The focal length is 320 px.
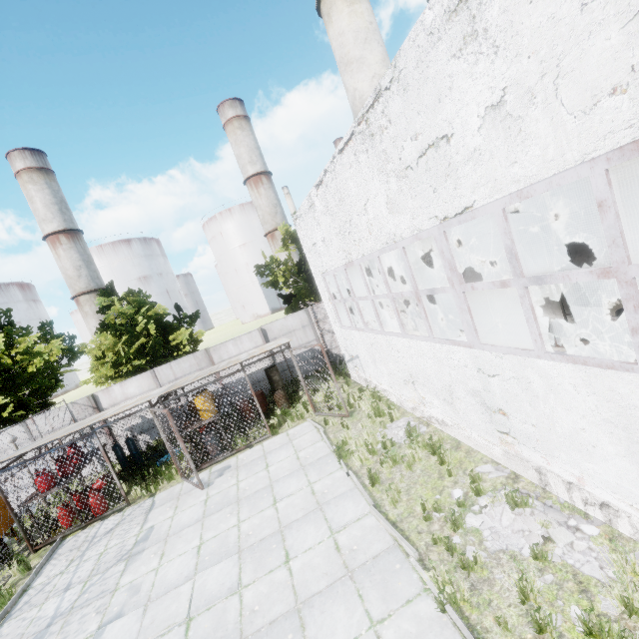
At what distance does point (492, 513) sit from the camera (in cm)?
569

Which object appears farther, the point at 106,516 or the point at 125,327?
the point at 125,327

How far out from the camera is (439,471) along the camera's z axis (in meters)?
7.28

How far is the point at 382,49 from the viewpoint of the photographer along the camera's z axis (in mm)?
16094

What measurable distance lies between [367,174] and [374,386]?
8.11 metres

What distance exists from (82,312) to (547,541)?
67543 mm

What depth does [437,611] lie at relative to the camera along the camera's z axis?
14.8 feet

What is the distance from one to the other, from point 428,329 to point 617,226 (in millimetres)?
4369

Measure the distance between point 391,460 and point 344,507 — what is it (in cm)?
164

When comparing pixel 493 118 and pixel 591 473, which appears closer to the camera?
pixel 493 118

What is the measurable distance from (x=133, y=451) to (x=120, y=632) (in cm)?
899

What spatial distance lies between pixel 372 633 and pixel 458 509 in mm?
2585

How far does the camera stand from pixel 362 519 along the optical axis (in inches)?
265

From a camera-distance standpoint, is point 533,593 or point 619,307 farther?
point 619,307

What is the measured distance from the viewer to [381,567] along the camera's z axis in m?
5.55

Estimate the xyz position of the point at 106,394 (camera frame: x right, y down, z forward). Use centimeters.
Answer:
(-1058, 374, 1586)

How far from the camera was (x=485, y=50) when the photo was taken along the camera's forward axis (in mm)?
3896

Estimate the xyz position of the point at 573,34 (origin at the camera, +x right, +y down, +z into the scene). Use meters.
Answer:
(2.45, -2.75, 3.09)

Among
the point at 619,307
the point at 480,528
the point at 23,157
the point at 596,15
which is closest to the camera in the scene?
the point at 596,15

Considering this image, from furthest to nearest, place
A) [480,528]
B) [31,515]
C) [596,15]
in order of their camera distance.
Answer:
[31,515] → [480,528] → [596,15]

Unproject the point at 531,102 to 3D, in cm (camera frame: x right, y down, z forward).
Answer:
(242, -248, 365)

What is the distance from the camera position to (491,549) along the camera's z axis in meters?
5.15

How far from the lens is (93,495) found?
428 inches
